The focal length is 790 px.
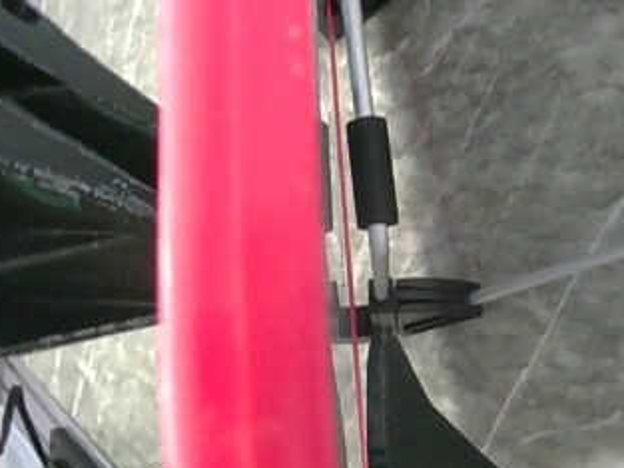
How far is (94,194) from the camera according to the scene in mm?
157

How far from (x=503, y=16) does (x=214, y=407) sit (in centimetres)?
27.1

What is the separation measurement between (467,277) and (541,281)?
1.46 inches

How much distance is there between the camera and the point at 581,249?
26.0 centimetres

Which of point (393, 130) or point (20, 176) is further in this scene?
point (393, 130)

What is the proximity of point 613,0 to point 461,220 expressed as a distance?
0.10 m

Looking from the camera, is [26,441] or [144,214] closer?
[144,214]

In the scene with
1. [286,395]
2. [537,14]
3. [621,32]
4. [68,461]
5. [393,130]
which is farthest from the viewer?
[68,461]

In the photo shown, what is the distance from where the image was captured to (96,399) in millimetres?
637

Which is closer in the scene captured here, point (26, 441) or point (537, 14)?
point (537, 14)

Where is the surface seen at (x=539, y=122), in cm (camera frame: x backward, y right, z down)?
(-27.6, 8.2, -4.0)

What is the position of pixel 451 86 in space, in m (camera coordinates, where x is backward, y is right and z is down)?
(-0.313, 0.056, -0.059)

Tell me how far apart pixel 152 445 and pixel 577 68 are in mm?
403

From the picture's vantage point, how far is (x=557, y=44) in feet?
0.89

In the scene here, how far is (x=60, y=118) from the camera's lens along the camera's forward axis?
0.559 ft

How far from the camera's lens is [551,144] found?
27.1 cm

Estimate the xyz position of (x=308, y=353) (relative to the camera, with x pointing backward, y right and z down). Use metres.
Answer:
(-0.051, 0.000, 0.008)

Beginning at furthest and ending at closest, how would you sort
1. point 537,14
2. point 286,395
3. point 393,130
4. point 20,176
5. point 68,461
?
point 68,461 > point 393,130 > point 537,14 > point 20,176 > point 286,395

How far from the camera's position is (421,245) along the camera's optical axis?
326mm

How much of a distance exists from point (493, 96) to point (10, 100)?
7.23 inches

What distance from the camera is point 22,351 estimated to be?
0.597 feet

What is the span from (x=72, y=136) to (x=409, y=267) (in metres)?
0.19

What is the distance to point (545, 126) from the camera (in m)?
0.27
